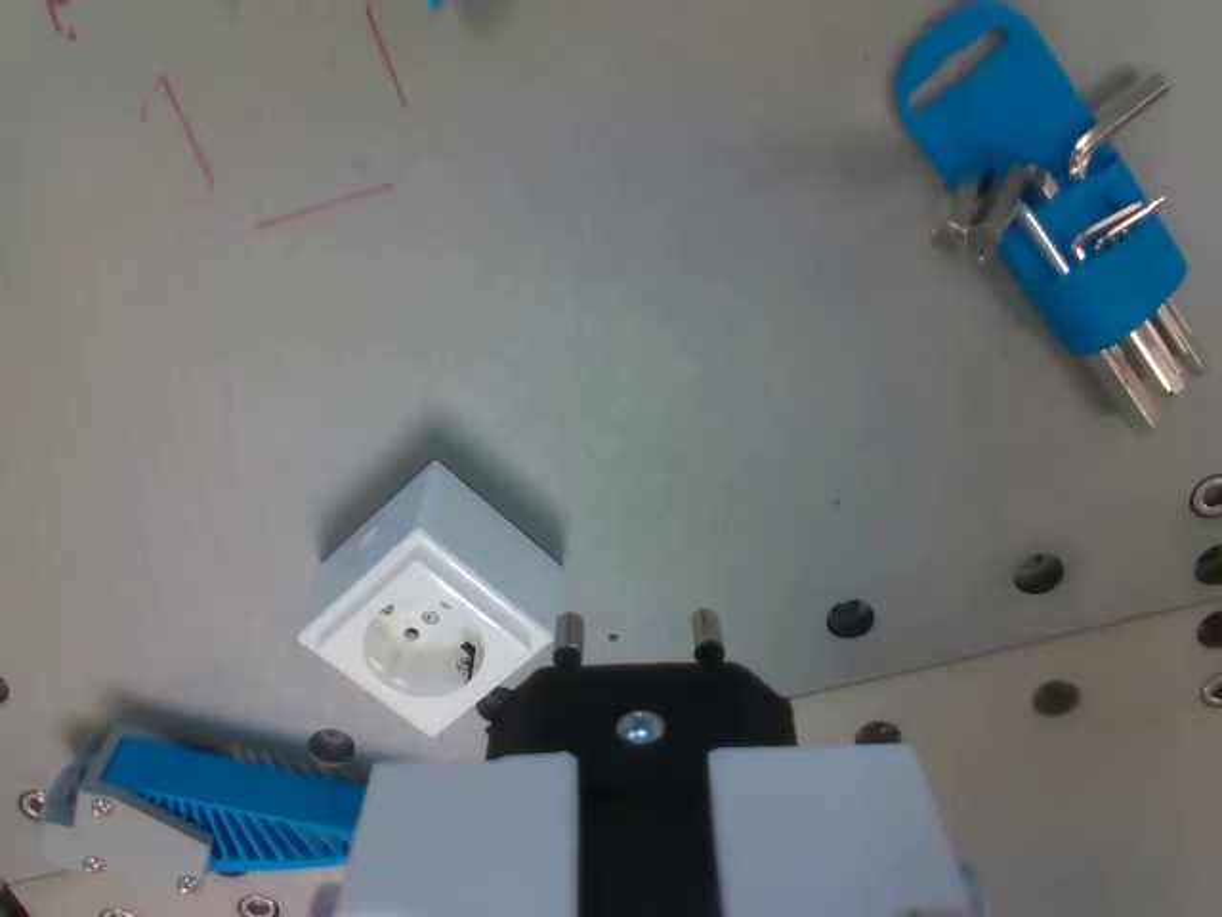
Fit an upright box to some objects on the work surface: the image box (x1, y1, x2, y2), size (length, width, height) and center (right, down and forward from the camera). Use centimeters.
white power socket: [298, 462, 563, 736], [6.3, 6.3, 5.0], [-6.0, 4.6, 40.0] cm

